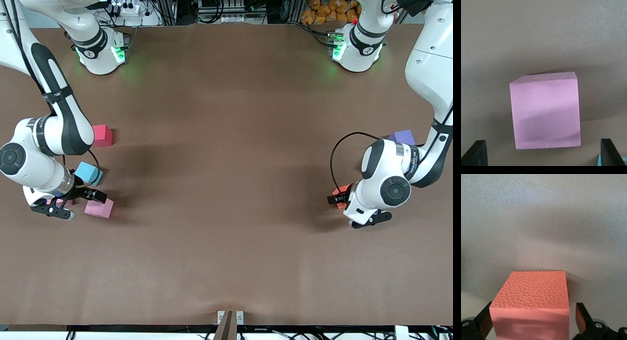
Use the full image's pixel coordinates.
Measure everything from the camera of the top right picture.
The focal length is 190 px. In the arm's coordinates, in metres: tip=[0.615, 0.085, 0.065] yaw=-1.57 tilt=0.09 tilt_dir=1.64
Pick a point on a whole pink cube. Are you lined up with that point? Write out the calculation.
Whole pink cube: pixel (546, 111)
Where the gripper would land: (545, 137)
Offset right in the image ≈ 0.001 m
Offset up in the image ≈ 0.024 m
Image right, in the arm's axes = (cos(yaw), sin(yaw)) = (cos(-1.57), sin(-1.57)) = (0.001, -1.000)
Image up, in the arm's axes = (-sin(yaw), cos(yaw)) = (1.000, 0.001)
Move = offset right * image right + offset up * image up = 0.001 * (0.001, -1.000) + 0.024 * (1.000, 0.001) = (0.024, -0.001) m
New position = tip + move = (0.615, 0.085) + (0.024, -0.001) = (0.639, 0.084) m
Distance to move = sqrt(0.024^2 + (-0.001)^2) = 0.024 m
Lined up (within 0.02 m)? 0.024 >= 0.02, so no
